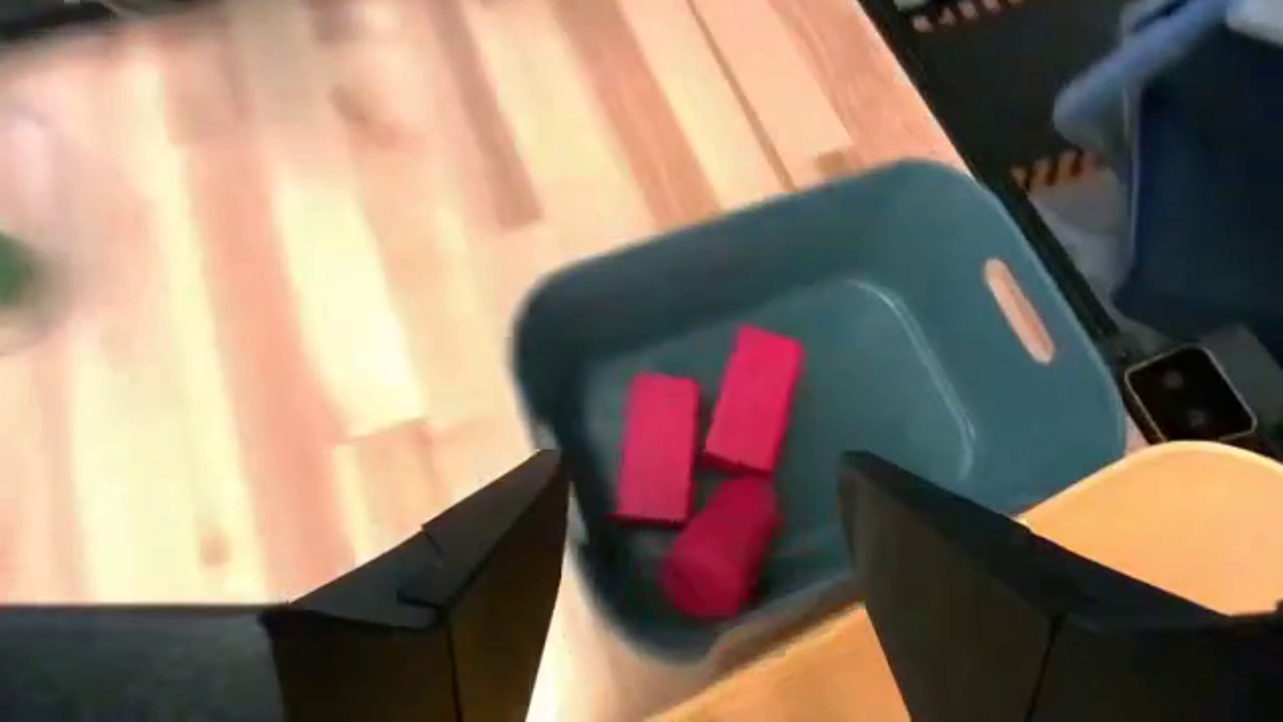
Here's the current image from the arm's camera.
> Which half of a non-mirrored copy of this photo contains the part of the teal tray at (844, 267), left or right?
right
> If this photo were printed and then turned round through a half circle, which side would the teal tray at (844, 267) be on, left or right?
left
